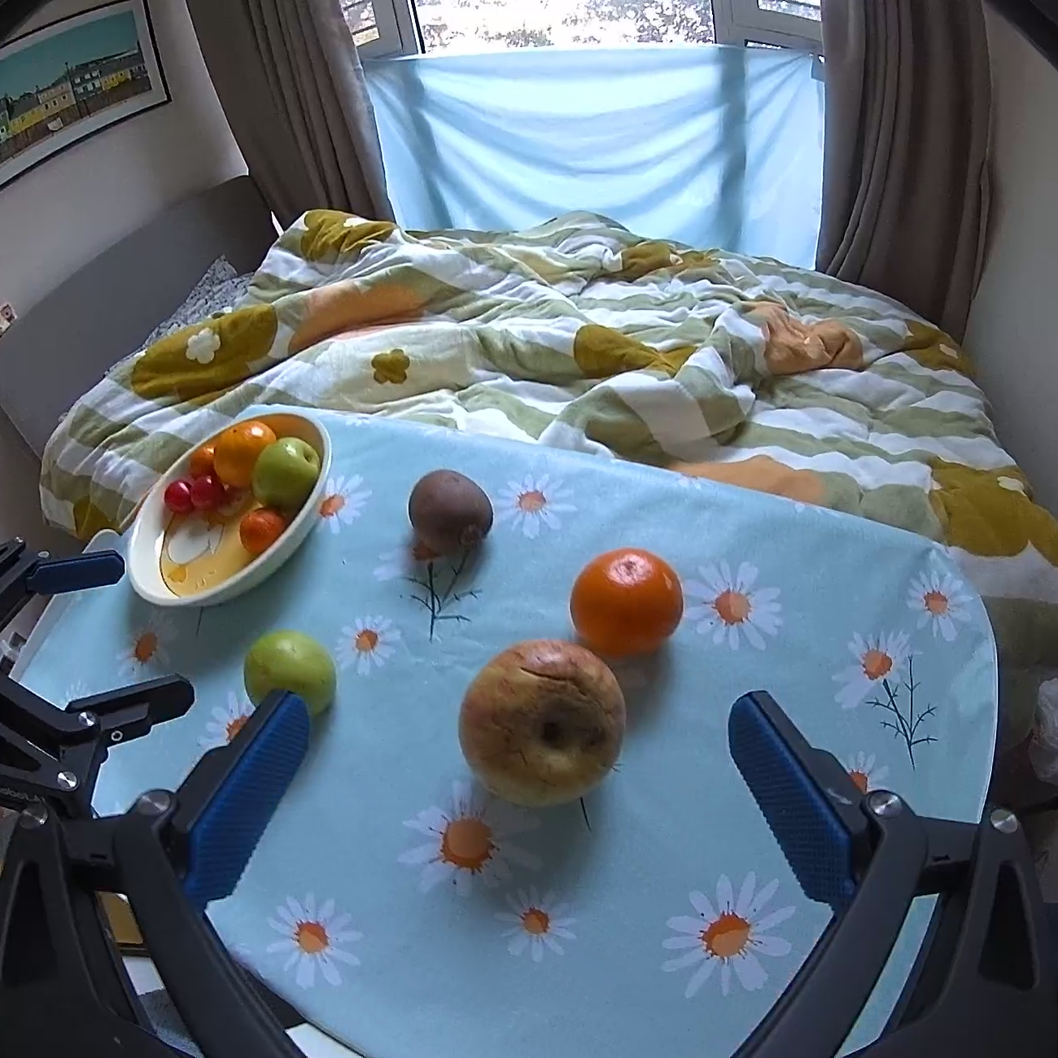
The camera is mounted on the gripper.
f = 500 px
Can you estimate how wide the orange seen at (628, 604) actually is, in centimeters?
5.6

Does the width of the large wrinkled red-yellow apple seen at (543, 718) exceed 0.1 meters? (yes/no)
no

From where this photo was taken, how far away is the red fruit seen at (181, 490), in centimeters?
36.0

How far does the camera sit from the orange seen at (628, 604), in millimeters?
233

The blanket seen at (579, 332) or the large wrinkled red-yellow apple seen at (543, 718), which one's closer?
large wrinkled red-yellow apple

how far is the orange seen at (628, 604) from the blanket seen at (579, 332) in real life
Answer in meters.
0.588

